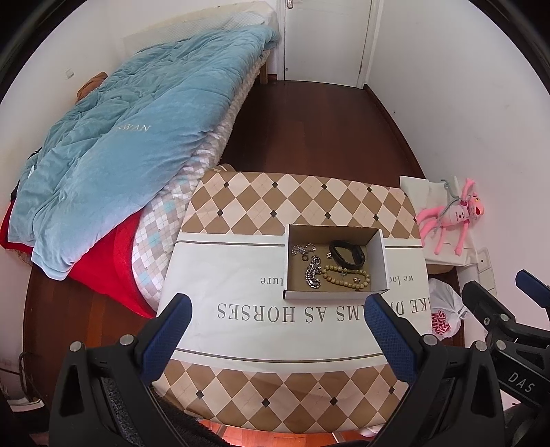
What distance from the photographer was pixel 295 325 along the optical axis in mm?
354

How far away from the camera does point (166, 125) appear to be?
16.23 inches

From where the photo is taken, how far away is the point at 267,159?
3.916 feet

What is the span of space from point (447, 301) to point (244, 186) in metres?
0.879

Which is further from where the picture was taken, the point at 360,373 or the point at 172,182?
the point at 172,182

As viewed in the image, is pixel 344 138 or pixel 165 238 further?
pixel 344 138

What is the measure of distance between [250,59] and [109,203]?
0.992 metres

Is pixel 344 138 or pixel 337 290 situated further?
pixel 344 138

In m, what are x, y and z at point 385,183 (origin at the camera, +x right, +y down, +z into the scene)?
(0.659, -0.304, 1.122)

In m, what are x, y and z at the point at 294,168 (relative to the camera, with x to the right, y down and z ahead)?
(0.102, -0.372, 1.160)

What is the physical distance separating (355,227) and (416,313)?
235mm

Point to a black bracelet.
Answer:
(347, 254)

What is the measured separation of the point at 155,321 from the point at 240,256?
33.9cm

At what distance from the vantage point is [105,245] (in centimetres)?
35.8

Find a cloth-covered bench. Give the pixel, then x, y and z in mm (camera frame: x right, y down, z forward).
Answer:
[241,330], at (-63, 174, 349)

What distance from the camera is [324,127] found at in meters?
1.369

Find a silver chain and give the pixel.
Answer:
[313,273]

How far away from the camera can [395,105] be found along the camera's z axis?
125.2 cm

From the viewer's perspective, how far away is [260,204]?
478 millimetres

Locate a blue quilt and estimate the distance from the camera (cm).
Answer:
(120,155), 35.0 cm

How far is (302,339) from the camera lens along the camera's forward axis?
0.342m
